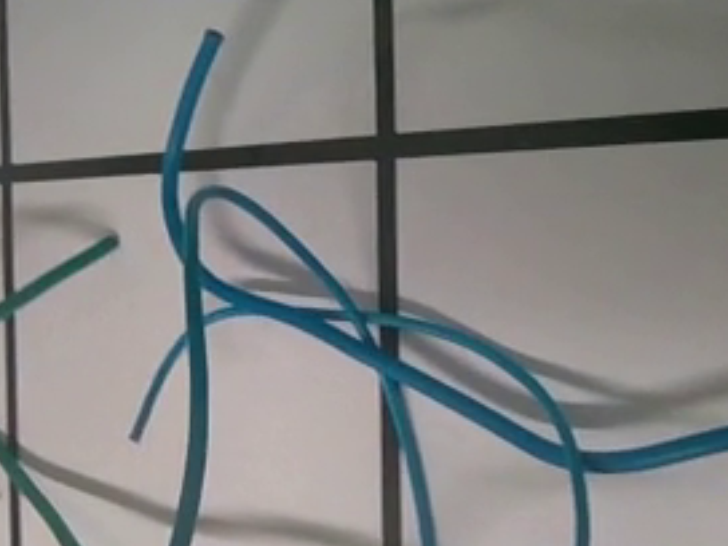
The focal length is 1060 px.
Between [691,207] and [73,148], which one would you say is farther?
[73,148]

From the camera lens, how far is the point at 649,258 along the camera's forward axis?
0.465 feet

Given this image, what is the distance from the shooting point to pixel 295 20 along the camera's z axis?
0.577 feet

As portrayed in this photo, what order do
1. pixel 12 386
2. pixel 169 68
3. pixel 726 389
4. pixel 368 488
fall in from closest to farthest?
pixel 726 389, pixel 368 488, pixel 169 68, pixel 12 386

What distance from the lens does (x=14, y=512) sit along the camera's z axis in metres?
0.229

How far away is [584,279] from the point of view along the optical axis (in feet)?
0.484

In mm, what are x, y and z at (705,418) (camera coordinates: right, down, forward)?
(45, 19, 138)

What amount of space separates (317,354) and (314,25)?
0.179ft

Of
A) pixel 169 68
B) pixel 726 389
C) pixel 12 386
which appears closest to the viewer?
pixel 726 389

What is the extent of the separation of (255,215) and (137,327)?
3.7 centimetres

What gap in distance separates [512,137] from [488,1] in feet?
0.067

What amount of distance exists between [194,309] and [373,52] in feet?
0.189

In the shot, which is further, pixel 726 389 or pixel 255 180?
pixel 255 180

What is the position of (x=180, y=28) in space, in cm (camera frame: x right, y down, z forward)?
(-3.3, -4.5, 19.2)

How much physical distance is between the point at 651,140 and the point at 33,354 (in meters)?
0.140

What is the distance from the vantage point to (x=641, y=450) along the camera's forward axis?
143 mm

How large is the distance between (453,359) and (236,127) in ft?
0.190

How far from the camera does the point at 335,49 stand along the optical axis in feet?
0.562

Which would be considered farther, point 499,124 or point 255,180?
point 255,180

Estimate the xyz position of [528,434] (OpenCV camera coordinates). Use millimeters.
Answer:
(24, 23, 153)

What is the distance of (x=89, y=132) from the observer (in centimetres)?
20.9

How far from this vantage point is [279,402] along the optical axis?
18.2 cm

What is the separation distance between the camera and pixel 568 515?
151 mm
